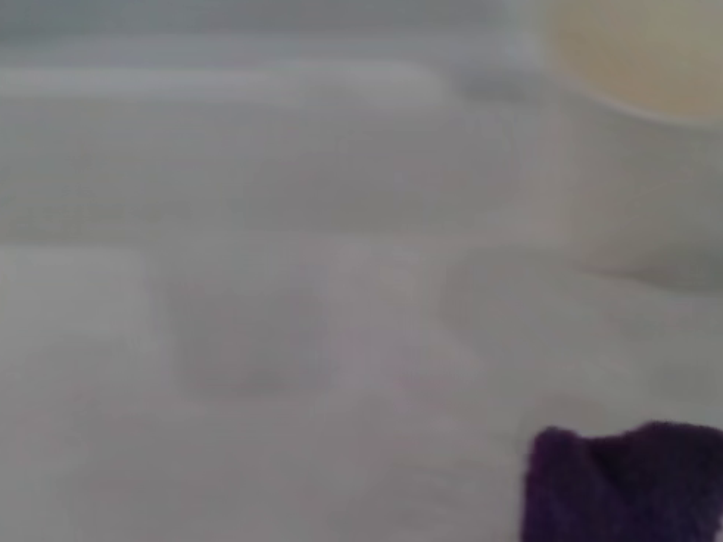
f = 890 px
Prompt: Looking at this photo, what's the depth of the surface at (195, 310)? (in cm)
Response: 29.4

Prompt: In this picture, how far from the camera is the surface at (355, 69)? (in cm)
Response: 36.9

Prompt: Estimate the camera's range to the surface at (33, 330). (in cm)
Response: 28.6

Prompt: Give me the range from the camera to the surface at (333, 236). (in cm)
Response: 31.5

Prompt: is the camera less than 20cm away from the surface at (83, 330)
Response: no

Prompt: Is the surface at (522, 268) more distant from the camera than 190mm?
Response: yes

